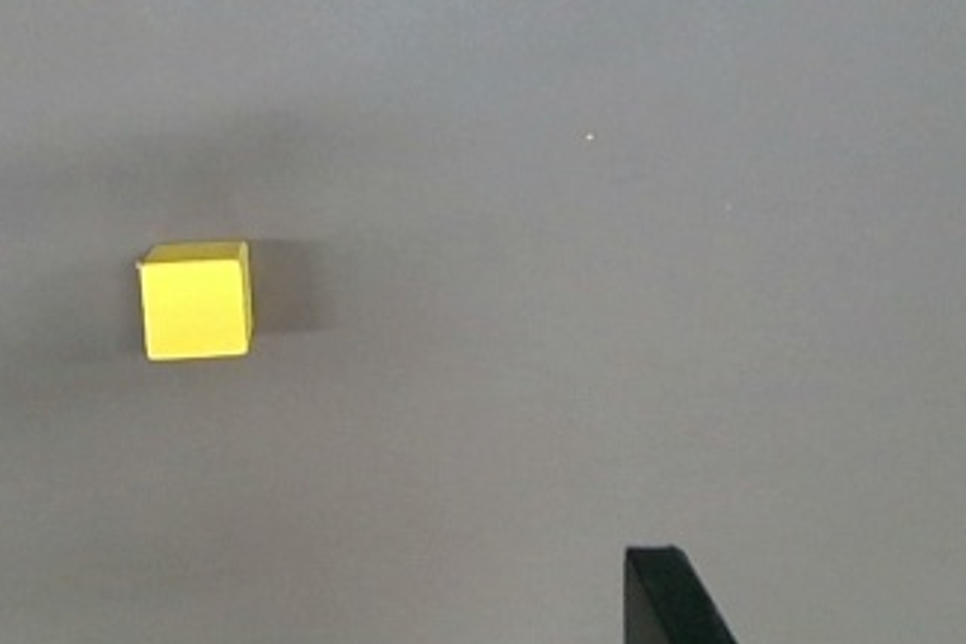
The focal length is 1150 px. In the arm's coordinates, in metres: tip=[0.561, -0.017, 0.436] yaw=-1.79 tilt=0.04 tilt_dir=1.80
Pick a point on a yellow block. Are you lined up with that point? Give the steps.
Yellow block: pixel (196, 285)
Spot straight below the gripper: (369, 157)
Gap right in the image ≈ -0.085 m
Gap up in the image ≈ -0.057 m
Image right, in the arm's axes = (cos(yaw), sin(yaw)) = (cos(-1.79), sin(-1.79)) = (-0.217, -0.976)
Image up, in the arm's axes = (-sin(yaw), cos(yaw)) = (0.976, -0.217)
Move = gap right × image right + gap up × image up = -0.085 × (-0.217, -0.976) + (-0.057) × (0.976, -0.217) = (-0.037, 0.095) m
New position = tip + move = (0.561, -0.017) + (-0.037, 0.095) = (0.524, 0.078) m
Distance to move = √((-0.037)² + 0.095²) = 0.102 m
Lined up (within 0.02 m)? 0.102 ≥ 0.02, so no
